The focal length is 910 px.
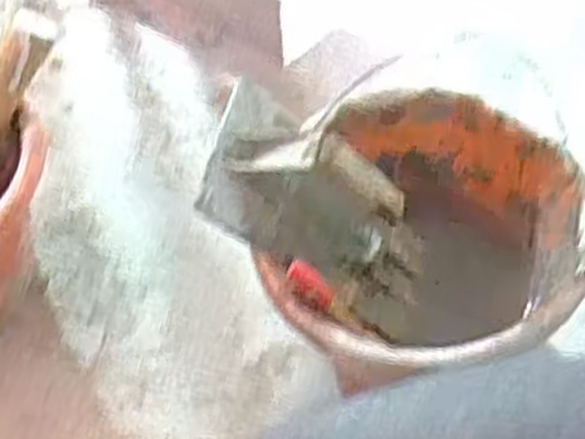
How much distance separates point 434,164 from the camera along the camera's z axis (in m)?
0.741

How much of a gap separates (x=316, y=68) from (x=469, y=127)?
0.319m

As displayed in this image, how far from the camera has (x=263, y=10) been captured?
920mm

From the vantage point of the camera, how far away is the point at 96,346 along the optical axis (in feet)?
2.596

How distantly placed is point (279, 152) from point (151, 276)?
0.255 metres

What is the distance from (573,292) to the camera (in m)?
0.605

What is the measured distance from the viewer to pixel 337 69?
1.002 m

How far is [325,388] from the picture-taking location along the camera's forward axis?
763mm

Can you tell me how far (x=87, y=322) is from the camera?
0.805m

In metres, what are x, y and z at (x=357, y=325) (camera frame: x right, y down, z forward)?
(0.047, 0.074, 0.638)

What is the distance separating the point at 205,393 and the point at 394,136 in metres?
0.261

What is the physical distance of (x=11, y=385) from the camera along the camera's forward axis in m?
0.766

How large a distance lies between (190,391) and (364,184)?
0.830ft

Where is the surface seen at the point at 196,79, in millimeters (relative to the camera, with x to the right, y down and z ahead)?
(-93, -141, 954)

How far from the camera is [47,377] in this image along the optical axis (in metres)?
0.773

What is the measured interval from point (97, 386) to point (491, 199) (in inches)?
14.01

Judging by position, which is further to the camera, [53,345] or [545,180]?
[53,345]

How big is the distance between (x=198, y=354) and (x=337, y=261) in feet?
0.572

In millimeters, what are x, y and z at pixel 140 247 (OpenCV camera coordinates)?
(-132, 25, 840)
